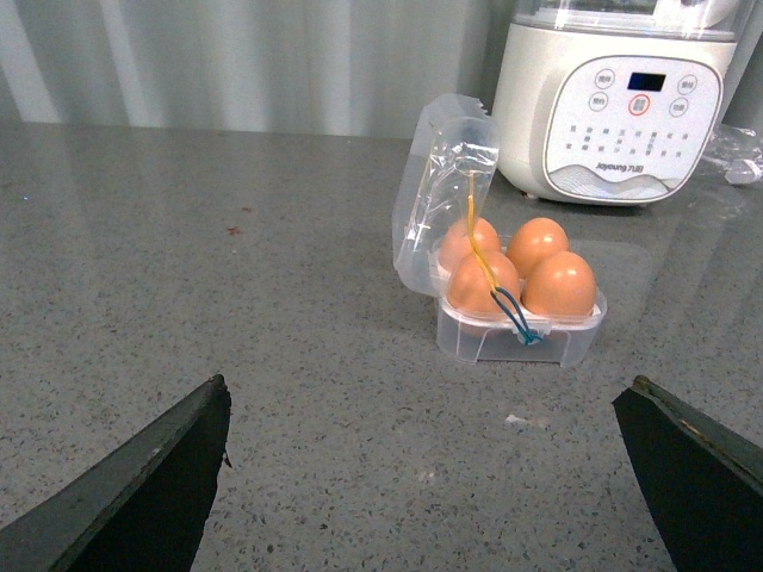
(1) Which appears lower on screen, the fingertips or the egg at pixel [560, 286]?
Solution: the fingertips
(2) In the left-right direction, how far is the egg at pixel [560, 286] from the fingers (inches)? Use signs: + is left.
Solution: -4
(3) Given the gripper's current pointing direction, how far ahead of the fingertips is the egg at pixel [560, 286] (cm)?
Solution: 15
